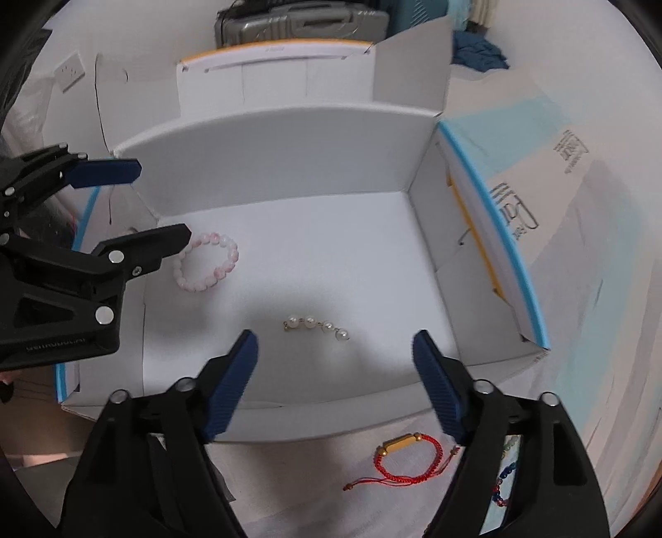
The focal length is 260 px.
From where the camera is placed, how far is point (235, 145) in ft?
0.67

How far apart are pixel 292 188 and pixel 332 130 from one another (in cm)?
8.6

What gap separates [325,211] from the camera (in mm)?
286

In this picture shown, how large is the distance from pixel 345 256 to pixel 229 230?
5.22 inches

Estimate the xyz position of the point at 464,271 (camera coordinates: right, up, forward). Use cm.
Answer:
(11.5, -0.2, 21.3)

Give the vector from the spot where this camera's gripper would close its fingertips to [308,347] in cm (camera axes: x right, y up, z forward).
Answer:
(-2.8, -3.5, 9.4)

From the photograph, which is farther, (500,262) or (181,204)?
(181,204)

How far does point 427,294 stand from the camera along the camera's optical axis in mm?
255

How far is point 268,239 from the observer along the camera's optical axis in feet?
0.87

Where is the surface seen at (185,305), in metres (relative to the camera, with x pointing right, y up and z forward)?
(-0.155, -0.037, 0.226)

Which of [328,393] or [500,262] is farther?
[328,393]

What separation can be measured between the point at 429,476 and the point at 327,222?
297mm

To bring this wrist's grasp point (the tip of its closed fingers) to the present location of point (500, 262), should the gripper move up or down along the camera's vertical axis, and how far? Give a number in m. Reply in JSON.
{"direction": "up", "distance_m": 0.041}

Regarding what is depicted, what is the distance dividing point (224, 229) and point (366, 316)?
7.10 inches

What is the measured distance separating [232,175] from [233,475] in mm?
301

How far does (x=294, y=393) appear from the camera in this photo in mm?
205

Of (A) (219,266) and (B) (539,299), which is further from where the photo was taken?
(B) (539,299)

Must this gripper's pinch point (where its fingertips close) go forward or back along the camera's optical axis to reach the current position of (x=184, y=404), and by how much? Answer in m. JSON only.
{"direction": "back", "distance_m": 0.071}

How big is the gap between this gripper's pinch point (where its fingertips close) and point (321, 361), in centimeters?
10.3

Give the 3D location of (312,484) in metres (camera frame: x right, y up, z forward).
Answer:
(-0.024, -0.201, 0.173)

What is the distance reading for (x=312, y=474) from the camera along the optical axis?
178 millimetres

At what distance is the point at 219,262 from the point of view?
24.6 cm

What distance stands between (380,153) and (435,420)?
279 millimetres

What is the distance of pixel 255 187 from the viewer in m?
0.26

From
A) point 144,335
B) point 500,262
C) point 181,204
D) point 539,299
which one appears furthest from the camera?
point 539,299

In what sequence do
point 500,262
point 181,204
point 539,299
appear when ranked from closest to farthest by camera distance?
point 500,262 < point 181,204 < point 539,299

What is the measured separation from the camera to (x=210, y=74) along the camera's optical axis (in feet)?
0.95
